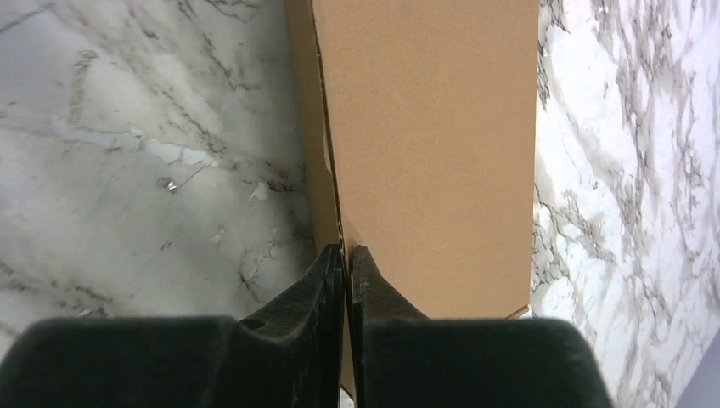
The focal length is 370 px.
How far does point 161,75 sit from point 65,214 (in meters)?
0.060

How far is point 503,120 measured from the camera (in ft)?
0.600

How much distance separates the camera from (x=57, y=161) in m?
0.125

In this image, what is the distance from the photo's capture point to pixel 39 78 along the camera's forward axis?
0.119 meters

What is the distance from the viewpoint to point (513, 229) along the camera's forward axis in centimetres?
20.3

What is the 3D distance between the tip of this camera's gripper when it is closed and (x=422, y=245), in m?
0.038

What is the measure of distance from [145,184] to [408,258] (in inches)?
4.40

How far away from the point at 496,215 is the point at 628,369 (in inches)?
14.95

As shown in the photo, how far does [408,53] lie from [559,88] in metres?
0.174

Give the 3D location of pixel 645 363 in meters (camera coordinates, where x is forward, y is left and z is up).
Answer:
(0.449, -0.349, -0.194)

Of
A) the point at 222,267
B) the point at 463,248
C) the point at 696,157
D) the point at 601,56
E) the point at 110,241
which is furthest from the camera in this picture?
the point at 696,157

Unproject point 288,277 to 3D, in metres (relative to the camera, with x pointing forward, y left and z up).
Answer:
(0.178, 0.036, -0.034)

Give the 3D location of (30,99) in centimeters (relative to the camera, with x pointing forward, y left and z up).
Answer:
(11.9, 10.8, 3.5)

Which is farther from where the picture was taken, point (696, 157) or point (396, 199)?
point (696, 157)

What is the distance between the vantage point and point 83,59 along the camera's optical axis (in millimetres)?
124

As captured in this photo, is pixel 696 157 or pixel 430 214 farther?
pixel 696 157

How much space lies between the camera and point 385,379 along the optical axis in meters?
0.031

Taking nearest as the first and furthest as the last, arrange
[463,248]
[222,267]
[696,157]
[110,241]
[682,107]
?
[110,241] → [222,267] → [463,248] → [682,107] → [696,157]

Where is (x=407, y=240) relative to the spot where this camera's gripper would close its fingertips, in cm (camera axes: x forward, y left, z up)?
(1.4, -2.5, 0.3)

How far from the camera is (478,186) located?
7.16 inches

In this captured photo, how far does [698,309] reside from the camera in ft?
1.711

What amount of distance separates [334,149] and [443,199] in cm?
6.2

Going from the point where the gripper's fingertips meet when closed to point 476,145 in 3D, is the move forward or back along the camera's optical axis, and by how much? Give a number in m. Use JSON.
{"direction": "forward", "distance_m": 0.027}

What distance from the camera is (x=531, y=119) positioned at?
195 millimetres

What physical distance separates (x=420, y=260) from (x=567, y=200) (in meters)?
0.189

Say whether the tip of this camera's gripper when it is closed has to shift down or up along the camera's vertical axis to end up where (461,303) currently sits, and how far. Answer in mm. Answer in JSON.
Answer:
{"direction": "down", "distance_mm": 31}

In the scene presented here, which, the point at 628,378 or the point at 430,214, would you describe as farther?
the point at 628,378
